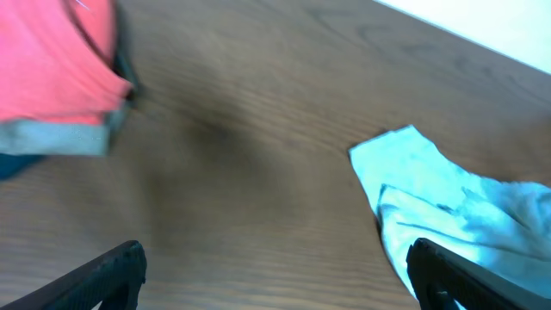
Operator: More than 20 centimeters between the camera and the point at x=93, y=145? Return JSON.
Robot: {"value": true}
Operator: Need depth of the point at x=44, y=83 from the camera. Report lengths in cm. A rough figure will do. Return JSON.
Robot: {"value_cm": 18}
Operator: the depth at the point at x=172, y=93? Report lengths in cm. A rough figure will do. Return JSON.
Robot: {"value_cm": 32}
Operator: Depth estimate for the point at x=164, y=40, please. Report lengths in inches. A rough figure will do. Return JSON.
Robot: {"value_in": 13}
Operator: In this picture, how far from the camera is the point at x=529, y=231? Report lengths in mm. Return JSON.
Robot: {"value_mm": 440}
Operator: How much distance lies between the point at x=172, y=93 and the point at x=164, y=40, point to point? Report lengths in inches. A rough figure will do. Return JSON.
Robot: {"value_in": 3}
